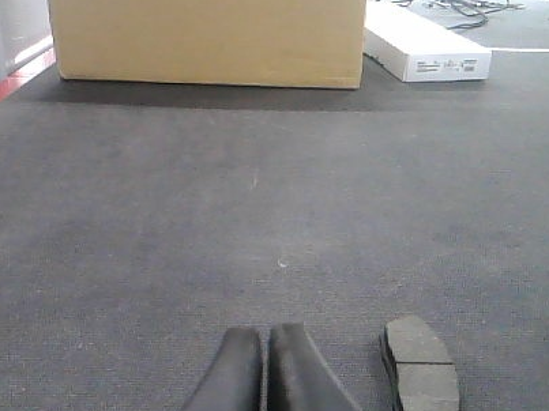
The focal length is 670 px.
| depth of the spot at (391, 342) (centimeters) | 40.2 |
| depth reading for the spot at (221, 357) (centimeters) | 11.1 |
| the spot at (288, 128) range from camera (centimeters) | 83.6 |
| front-most of the spot at (350, 281), the spot at (40, 51) | spot at (350, 281) |
| the spot at (293, 251)/the spot at (111, 113) farther from lens | spot at (111, 113) |
